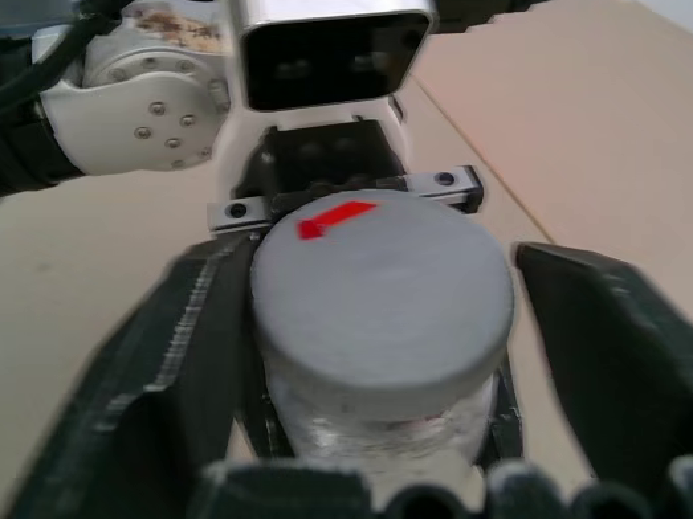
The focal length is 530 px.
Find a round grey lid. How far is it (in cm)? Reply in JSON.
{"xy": [386, 311], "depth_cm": 8.9}
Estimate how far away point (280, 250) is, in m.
0.101
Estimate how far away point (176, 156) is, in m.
0.207
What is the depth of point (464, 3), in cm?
13.0
